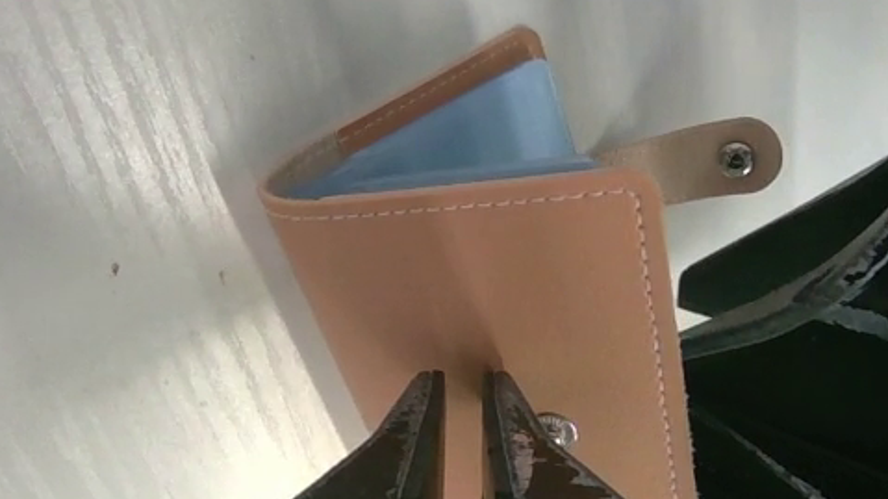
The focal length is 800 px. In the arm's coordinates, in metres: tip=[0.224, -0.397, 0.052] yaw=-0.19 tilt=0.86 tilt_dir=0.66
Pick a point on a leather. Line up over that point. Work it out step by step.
Leather: pixel (473, 279)
Where the gripper would land: (344, 324)
Offset right in the image ≈ -0.002 m
Offset up in the image ≈ 0.022 m
Image right, in the arm's axes = (cos(yaw), sin(yaw)) = (cos(-0.19), sin(-0.19)) = (0.982, -0.189)
Image up, in the arm's axes = (-sin(yaw), cos(yaw)) = (0.189, 0.982)
Move = offset right × image right + offset up × image up = -0.002 × (0.982, -0.189) + 0.022 × (0.189, 0.982) = (0.002, 0.022) m
Target = tip + move = (0.224, -0.397) + (0.002, 0.022) = (0.226, -0.375) m
Distance to move = √(0.002² + 0.022²) = 0.022 m
Lined up before the move (within 0.02 m)? 0.022 ≥ 0.02, so no
